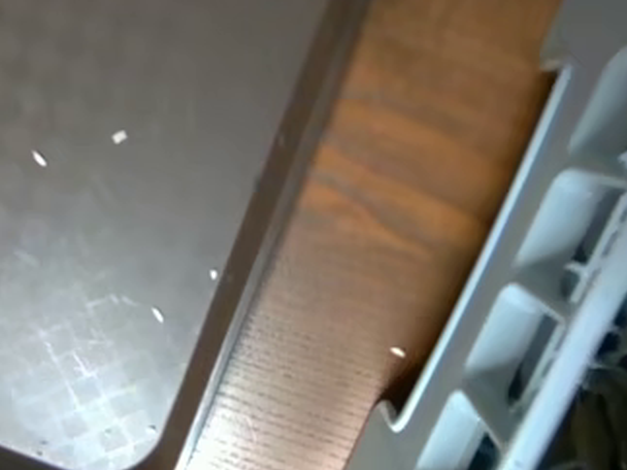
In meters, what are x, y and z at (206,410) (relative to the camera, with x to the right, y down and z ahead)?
(-0.047, 0.076, 0.276)

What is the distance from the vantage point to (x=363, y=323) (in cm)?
27.5

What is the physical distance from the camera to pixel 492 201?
266 millimetres

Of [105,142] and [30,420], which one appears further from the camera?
[30,420]

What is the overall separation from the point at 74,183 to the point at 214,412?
0.12 metres

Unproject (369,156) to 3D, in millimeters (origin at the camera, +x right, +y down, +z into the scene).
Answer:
(22, -32, 260)

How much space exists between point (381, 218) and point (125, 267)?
0.11 metres

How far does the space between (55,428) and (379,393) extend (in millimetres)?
145

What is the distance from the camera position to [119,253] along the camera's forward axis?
261 millimetres

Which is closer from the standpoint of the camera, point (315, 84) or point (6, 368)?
point (315, 84)

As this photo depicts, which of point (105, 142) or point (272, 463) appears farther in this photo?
point (272, 463)

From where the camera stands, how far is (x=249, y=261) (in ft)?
0.86

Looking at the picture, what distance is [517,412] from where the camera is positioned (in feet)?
0.62

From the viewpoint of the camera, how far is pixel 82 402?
27.5cm

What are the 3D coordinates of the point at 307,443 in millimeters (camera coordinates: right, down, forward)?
(-3, 92, 286)

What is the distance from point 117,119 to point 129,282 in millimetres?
69

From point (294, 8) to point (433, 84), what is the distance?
0.06 meters

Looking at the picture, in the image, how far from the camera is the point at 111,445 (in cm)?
27.9

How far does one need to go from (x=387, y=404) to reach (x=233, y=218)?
0.10 meters

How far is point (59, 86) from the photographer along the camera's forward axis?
24.6 cm

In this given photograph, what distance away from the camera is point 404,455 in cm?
23.5
